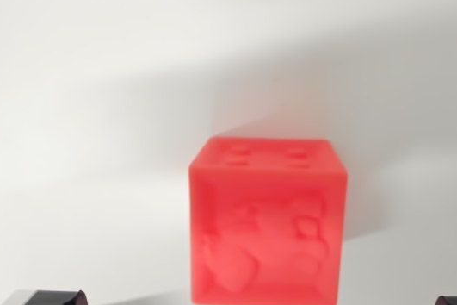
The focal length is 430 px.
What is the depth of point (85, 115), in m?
0.19
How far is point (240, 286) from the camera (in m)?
0.16
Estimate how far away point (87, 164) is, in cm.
20.1
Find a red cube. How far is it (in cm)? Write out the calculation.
Position in the image: (268, 196)
Opposite edges: (191, 220), (343, 224)
Size in pixels = sqrt((343 - 191)^2 + (224 - 220)^2) = 152 px
Real size: about 5.4 cm
Depth = focal length * real size / size in pixels = 430 * 5.4 / 152 = 15.3 cm
